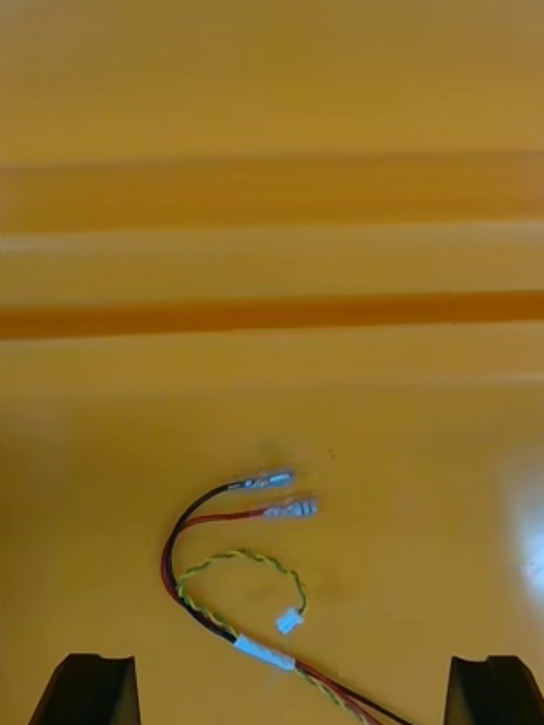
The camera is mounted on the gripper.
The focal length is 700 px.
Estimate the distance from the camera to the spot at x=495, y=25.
17.5 cm.
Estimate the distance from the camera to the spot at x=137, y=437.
22.7 cm.
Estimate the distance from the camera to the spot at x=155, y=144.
19.1 cm.
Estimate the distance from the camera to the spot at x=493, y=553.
24.1 cm.
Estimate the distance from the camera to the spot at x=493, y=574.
24.4 cm.
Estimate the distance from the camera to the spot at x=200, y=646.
26.1 cm.
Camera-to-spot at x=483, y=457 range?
22.6 cm.
